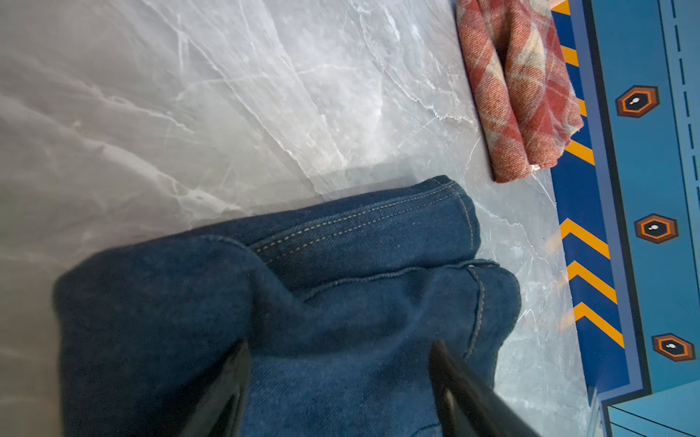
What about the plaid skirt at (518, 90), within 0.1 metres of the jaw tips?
no
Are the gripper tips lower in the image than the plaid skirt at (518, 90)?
yes
